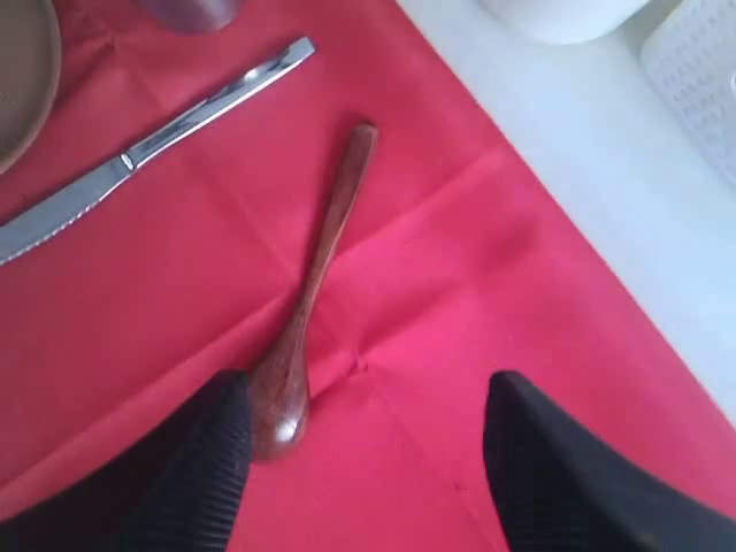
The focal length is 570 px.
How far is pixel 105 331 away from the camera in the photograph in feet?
0.918

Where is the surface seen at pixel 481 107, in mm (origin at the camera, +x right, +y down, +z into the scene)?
(59, -74, 286)

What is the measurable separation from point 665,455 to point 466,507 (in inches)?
3.89

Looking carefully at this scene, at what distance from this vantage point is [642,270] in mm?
291

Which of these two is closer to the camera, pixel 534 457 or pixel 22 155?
pixel 534 457

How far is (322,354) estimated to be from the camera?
0.914ft

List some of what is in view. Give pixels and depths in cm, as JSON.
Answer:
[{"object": "knife", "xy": [151, 143], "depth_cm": 28.5}, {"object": "spoon", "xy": [313, 286], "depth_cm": 28.0}]

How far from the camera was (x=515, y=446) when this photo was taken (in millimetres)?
100

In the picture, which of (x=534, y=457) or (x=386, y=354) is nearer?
(x=534, y=457)

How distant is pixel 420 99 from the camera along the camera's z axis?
0.287m

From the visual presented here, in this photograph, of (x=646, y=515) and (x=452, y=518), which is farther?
(x=452, y=518)

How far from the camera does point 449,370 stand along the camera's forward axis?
27.9cm

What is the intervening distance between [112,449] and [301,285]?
120mm

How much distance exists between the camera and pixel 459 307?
281 millimetres

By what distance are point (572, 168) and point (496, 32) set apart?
0.081m

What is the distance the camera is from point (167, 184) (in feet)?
0.934

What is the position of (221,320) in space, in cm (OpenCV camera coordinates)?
(-7.1, 3.3, 28.1)

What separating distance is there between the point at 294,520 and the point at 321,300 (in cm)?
10.6
